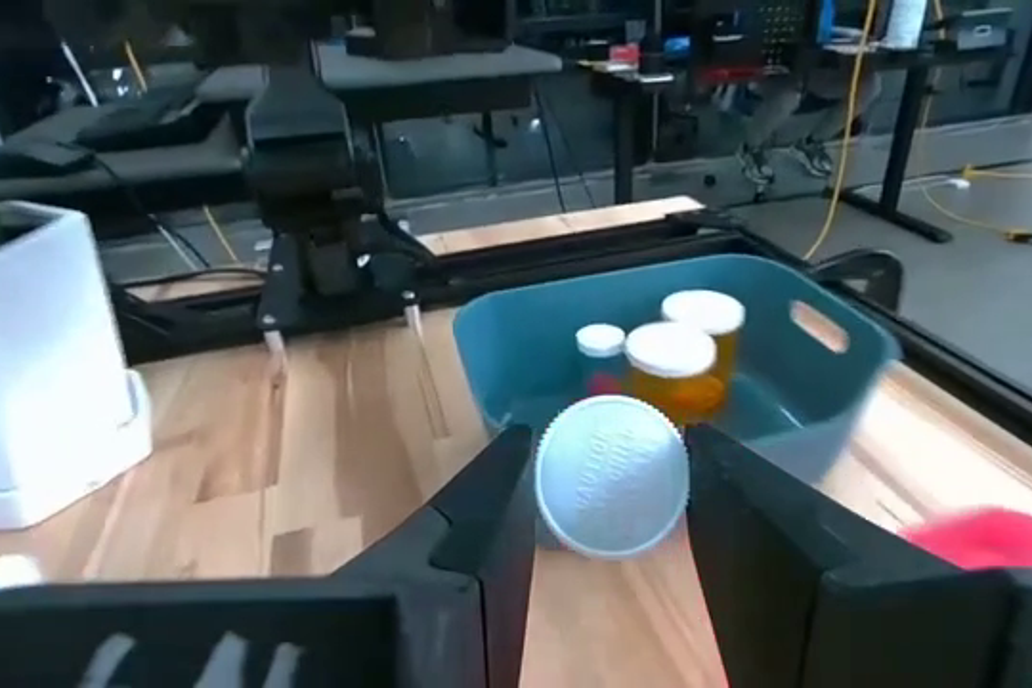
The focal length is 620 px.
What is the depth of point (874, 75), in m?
2.481
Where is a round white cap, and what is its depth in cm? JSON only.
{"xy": [610, 450], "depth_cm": 10.5}
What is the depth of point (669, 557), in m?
0.295
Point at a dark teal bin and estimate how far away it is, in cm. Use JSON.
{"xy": [801, 385], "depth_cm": 36.5}
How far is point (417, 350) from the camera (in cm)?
47.3
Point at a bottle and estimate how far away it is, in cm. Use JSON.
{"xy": [597, 337], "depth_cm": 34.6}
